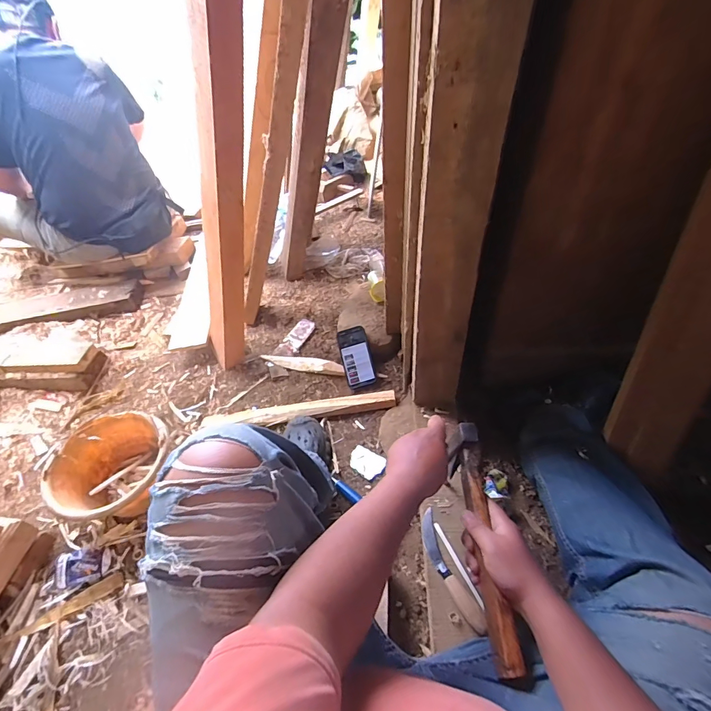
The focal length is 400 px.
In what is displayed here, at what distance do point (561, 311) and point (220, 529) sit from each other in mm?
751

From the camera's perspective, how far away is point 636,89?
0.56 meters

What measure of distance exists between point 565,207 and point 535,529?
0.61 metres

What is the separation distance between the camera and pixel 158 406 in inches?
43.56

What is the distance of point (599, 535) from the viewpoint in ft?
2.02

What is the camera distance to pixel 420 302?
69.5 cm

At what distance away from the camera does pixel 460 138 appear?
479 millimetres

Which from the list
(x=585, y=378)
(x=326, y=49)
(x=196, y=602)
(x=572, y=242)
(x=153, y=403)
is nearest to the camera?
(x=196, y=602)

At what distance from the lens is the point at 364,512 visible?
18.82 inches

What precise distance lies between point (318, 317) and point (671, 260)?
0.88 metres

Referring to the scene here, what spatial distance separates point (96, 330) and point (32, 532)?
69.6 cm

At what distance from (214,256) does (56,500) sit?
60.4 cm

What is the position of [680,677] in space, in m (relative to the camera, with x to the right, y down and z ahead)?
(0.363, 0.359, 0.446)

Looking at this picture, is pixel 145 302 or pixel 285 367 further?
pixel 145 302

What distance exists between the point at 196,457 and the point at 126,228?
122.9cm

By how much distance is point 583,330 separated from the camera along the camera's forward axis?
0.81m

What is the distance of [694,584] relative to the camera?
1.700 ft

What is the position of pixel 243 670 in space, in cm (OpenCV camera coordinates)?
(-7.6, 21.4, 27.2)

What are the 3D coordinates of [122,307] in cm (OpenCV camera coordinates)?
(-77.4, -15.9, 132.6)

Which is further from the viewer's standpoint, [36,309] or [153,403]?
[36,309]

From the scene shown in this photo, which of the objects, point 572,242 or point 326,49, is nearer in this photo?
point 572,242

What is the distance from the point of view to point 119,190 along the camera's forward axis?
4.234ft

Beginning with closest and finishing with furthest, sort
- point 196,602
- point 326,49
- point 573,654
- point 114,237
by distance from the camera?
point 196,602 → point 573,654 → point 326,49 → point 114,237
